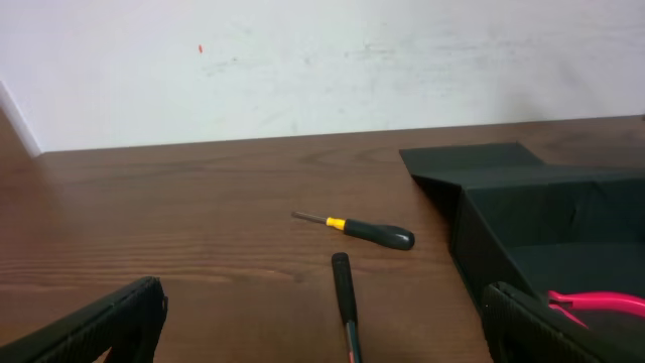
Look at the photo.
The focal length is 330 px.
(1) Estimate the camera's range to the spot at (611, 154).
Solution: The depth is 0.486 meters.
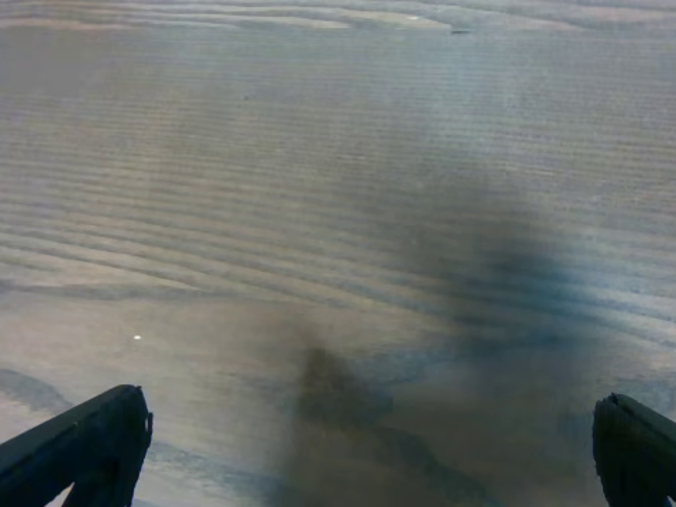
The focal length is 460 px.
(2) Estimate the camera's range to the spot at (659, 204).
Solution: The depth is 0.188 meters.
